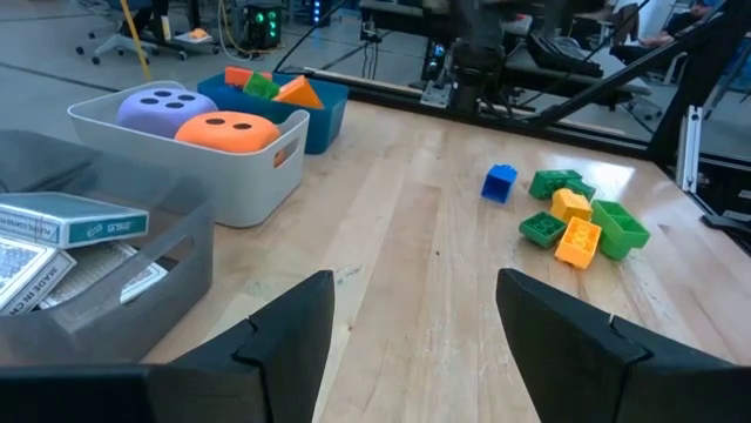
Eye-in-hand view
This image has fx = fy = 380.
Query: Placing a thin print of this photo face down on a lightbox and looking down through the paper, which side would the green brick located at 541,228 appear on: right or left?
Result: Left
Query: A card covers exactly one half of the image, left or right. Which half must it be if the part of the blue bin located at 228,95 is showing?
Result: Right
